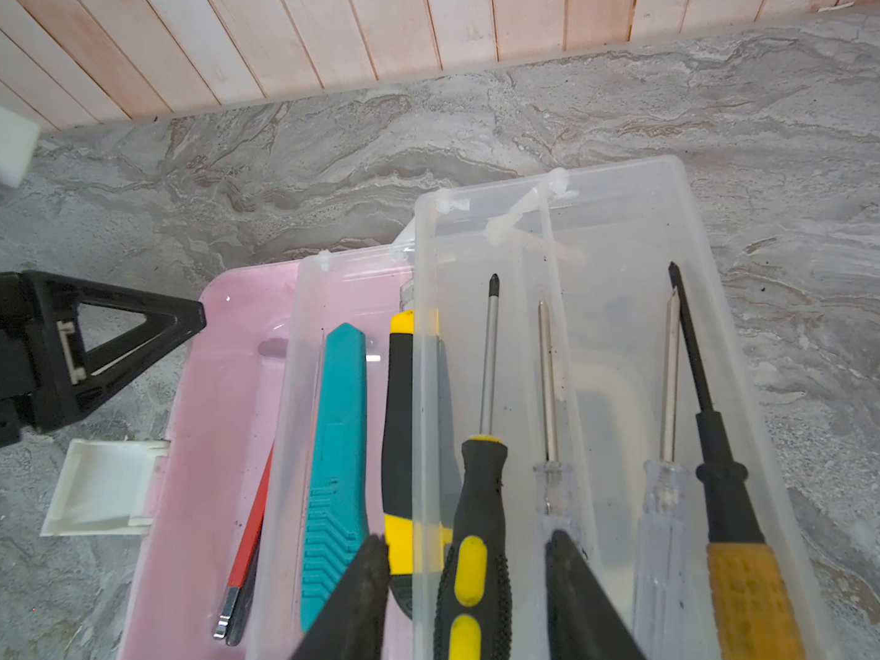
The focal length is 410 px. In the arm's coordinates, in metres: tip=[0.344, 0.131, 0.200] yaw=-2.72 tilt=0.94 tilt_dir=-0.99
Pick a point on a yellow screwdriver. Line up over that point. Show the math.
Yellow screwdriver: pixel (473, 614)
Spot straight below the gripper: (487, 549)
Gap right in the picture ≈ -0.003 m
Gap up in the picture ≈ -0.016 m
Picture right, in the arm's axes = (cos(yaw), sin(yaw)) = (cos(-2.72), sin(-2.72)) = (-0.912, -0.409)
Picture up, in the arm's axes = (-sin(yaw), cos(yaw)) = (0.409, -0.912)
Move = gap right * picture right + gap up * picture up = -0.003 * (-0.912, -0.409) + (-0.016) * (0.409, -0.912) = (-0.004, 0.016) m
Goal = tip + move = (0.344, 0.131) + (-0.004, 0.016) = (0.340, 0.147) m
Length of the move = sqrt((-0.004)^2 + 0.016^2) = 0.016 m
Lined up before the move (within 0.02 m)? 0.016 < 0.02, so yes
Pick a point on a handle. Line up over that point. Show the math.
Handle: pixel (762, 647)
Spot straight below the gripper: (487, 549)
Gap right in the picture ≈ 0.080 m
Gap up in the picture ≈ -0.024 m
Picture right, in the arm's axes = (cos(yaw), sin(yaw)) = (cos(-2.72), sin(-2.72)) = (-0.912, -0.409)
Picture up, in the arm's axes = (-sin(yaw), cos(yaw)) = (0.409, -0.912)
Move = gap right * picture right + gap up * picture up = 0.080 * (-0.912, -0.409) + (-0.024) * (0.409, -0.912) = (-0.083, -0.011) m
Goal = tip + move = (0.344, 0.131) + (-0.083, -0.011) = (0.261, 0.120) m
Length of the move = sqrt((-0.083)^2 + (-0.011)^2) = 0.084 m
Lined up before the move (within 0.02 m)? 0.084 >= 0.02, so no
